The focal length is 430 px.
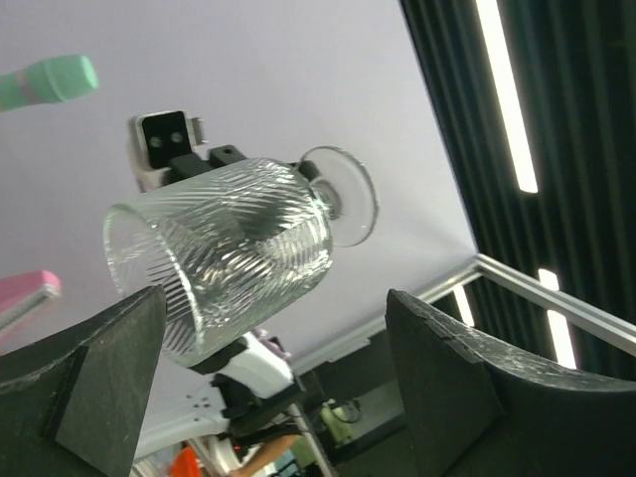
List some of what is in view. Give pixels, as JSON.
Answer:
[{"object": "bowl", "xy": [228, 248]}]

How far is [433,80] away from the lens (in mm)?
2938

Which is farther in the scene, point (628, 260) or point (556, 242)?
point (556, 242)

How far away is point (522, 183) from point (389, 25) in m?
1.997

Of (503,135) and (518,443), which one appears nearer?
(518,443)

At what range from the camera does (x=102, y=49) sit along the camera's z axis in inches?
26.30

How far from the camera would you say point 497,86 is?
2323 millimetres

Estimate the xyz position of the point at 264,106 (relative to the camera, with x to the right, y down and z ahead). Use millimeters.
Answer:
(-98, -240, 777)

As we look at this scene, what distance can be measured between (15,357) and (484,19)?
2.538m

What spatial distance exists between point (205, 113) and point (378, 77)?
33.7 cm

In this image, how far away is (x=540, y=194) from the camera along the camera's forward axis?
253.6cm

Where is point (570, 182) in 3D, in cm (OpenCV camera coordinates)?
(129.6, -29.0, 231.8)

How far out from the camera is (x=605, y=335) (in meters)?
0.733

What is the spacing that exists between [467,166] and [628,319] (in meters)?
1.283

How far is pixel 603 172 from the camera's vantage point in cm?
212.5

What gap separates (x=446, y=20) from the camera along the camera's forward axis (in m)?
2.596

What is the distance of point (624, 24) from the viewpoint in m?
1.748

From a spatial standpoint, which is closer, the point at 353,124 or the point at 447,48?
the point at 353,124
